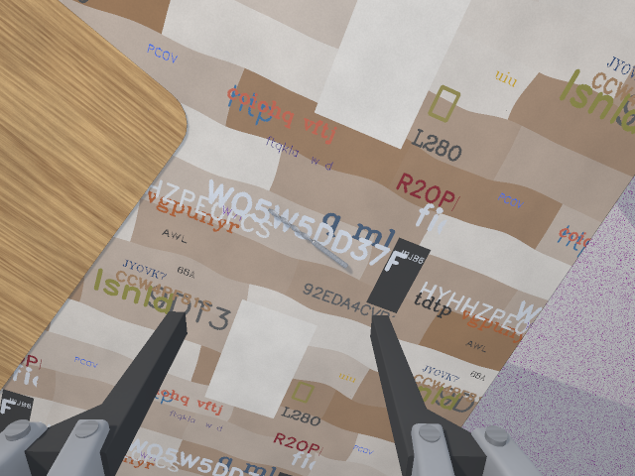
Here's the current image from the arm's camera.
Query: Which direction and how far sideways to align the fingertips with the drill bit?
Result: 0.4 in to the right.
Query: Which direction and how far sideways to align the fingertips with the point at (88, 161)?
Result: 4.4 in to the left.
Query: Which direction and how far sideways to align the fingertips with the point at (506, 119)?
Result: 4.5 in to the right.
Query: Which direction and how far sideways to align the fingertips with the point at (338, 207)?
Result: 1.1 in to the right.
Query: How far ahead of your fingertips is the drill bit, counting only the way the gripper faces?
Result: 3.9 in.
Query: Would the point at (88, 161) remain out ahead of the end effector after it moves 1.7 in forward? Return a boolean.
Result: True
